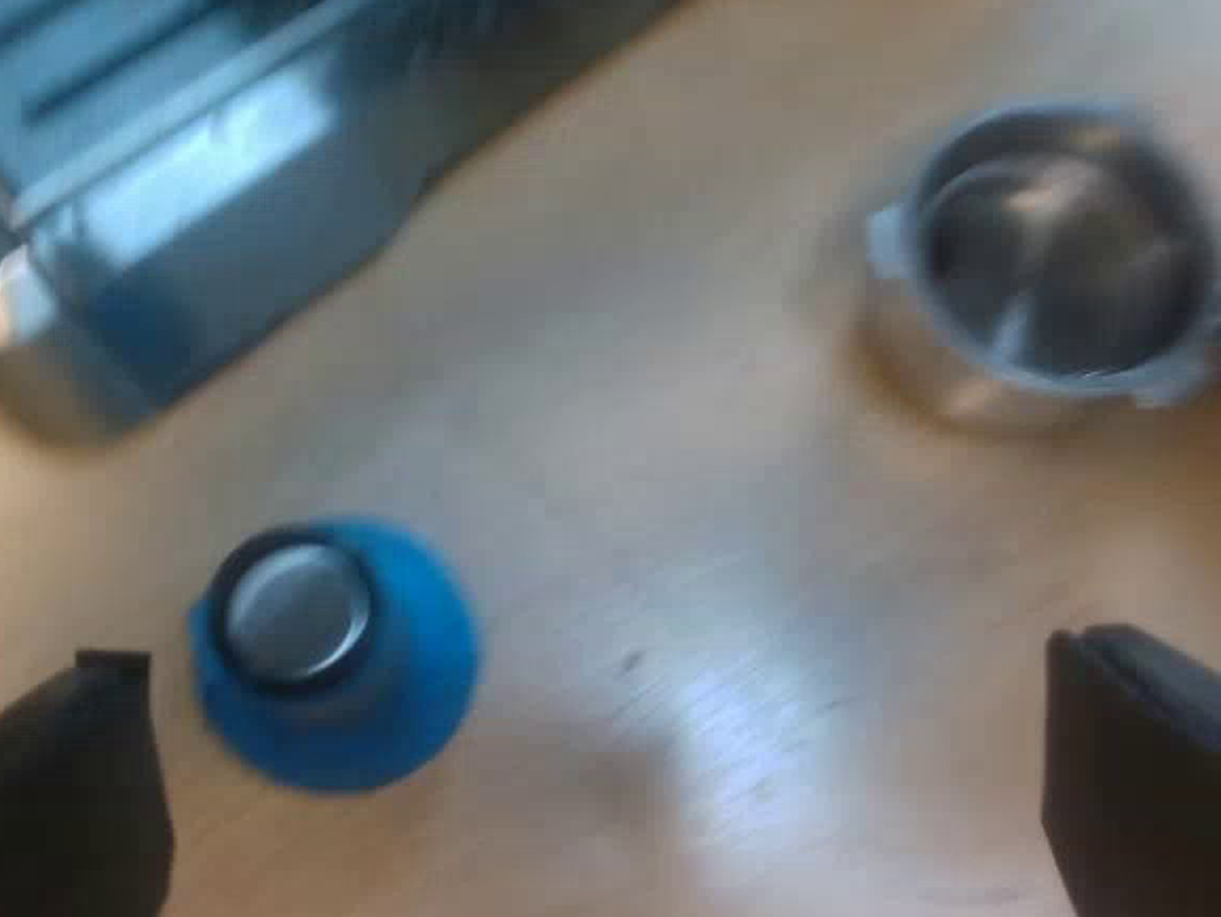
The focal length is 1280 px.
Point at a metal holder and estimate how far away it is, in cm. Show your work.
Position in the image: (1053, 267)
Endpoints: (1036, 106), (1036, 432)
Span in the image = 432 - 106 = 326 px
Physical span ~ 6.2 cm
Depth = focal length * physical span / span in the image = 1280 * 6.2 / 326 = 24.3 cm
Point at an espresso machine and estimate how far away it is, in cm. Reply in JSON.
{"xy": [186, 161], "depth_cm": 20.7}
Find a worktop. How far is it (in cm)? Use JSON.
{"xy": [715, 520], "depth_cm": 25.2}
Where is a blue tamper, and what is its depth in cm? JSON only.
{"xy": [334, 647], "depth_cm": 17.2}
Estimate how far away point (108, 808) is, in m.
0.108
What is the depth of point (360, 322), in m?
0.257
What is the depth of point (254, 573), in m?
0.174
